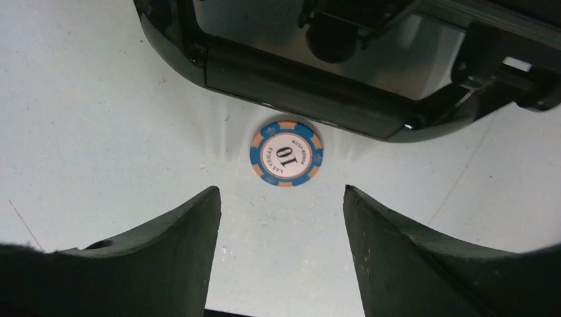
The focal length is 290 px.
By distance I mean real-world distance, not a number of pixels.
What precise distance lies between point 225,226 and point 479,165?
15.5 centimetres

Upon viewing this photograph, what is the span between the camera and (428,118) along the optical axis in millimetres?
120

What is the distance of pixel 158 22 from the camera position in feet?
0.332

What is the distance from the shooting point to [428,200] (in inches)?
6.73

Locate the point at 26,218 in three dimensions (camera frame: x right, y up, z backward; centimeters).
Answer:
(-16.6, -3.8, -18.3)

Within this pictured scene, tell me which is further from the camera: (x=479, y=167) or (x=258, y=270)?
(x=258, y=270)

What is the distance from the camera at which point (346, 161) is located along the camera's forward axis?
16.0cm

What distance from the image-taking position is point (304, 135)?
0.151 m

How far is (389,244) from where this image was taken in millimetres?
86

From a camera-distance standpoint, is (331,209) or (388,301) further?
(331,209)

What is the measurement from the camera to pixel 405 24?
0.128 meters

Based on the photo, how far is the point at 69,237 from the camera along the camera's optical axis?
0.190m

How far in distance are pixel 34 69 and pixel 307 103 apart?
0.446ft

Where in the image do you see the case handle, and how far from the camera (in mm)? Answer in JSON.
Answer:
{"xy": [297, 72], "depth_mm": 119}

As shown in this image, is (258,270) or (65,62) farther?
(258,270)

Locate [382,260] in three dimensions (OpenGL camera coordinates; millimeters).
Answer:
(32, -32, -91)

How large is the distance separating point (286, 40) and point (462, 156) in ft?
0.377

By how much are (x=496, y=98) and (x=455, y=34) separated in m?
0.044
